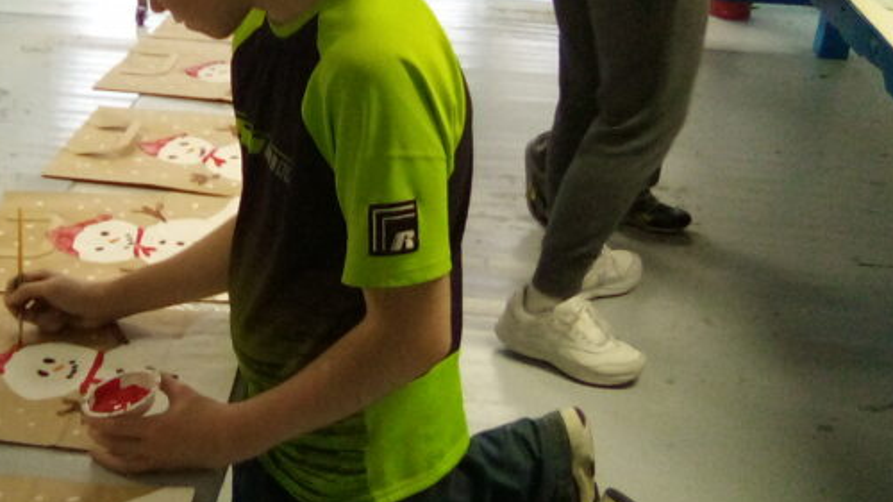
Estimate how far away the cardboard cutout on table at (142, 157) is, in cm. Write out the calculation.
Edge pixels: (47, 164), (240, 184)
Actual size ≈ 28.5 cm
Apparent size = √((240 − 47)² + (184 − 164)²) = 194 px
Focal length ≈ 1100 px
Depth = focal length × actual size / apparent size = 1100 × 28.5 / 194 = 161.6 cm
